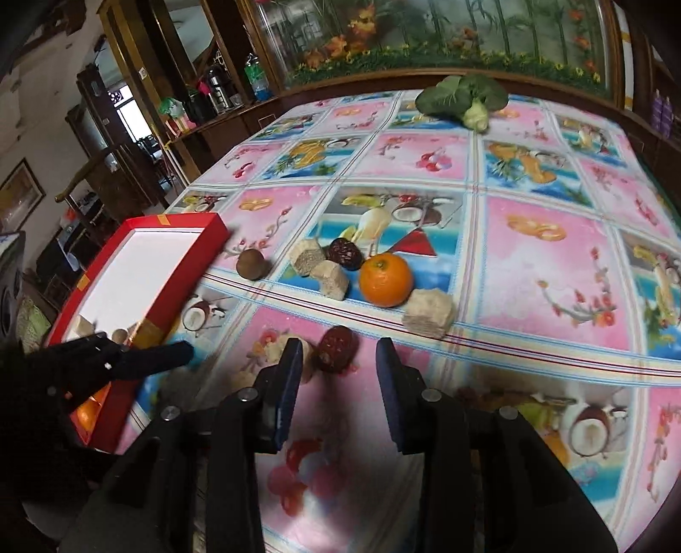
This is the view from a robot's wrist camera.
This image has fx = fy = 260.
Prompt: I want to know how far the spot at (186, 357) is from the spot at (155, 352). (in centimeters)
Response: 2.3 cm

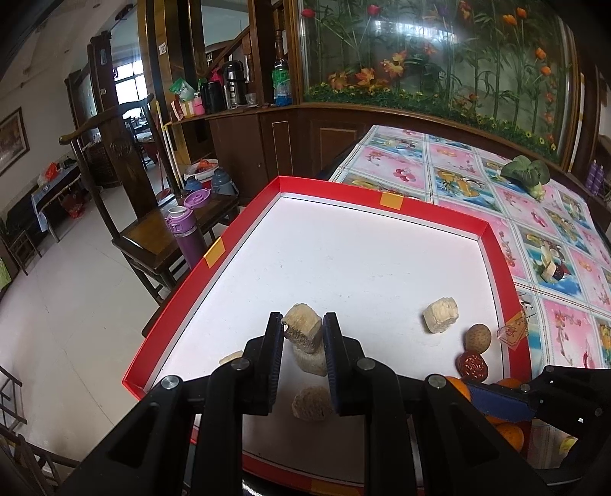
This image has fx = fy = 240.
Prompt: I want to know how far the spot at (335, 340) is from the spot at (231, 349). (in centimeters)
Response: 8.6 cm

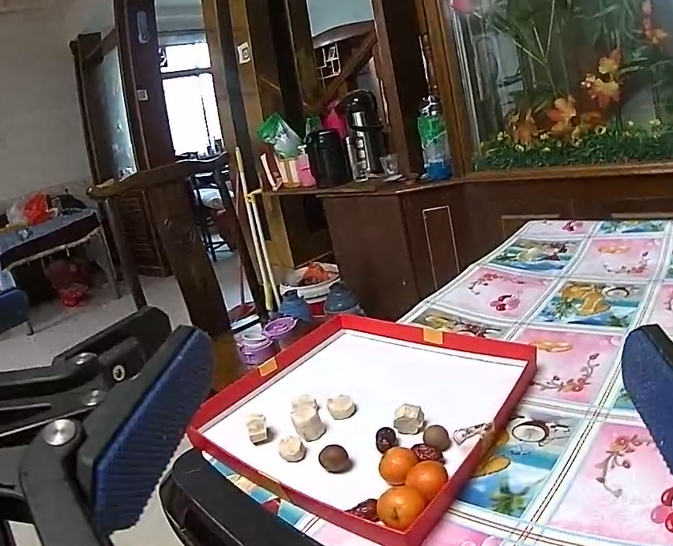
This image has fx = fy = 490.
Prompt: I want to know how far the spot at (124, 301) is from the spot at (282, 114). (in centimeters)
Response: 217.0 cm

